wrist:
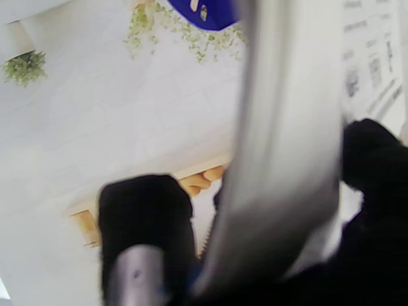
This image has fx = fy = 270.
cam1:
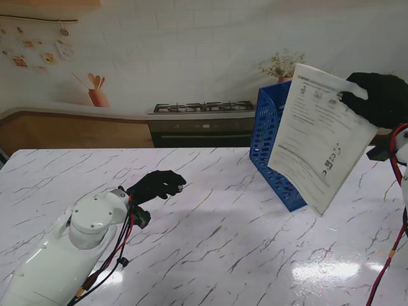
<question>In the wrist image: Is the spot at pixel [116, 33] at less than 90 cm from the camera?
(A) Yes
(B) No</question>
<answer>(A)</answer>
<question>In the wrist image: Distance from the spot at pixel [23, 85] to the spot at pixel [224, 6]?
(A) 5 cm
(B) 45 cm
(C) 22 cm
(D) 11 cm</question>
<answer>(B)</answer>
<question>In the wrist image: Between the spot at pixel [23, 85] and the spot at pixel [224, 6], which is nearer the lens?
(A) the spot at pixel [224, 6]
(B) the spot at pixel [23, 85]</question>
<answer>(A)</answer>
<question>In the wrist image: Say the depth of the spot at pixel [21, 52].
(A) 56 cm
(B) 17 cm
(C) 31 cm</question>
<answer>(A)</answer>
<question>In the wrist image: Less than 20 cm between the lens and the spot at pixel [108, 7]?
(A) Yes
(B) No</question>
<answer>(B)</answer>
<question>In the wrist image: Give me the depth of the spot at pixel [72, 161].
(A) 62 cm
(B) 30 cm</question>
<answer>(A)</answer>
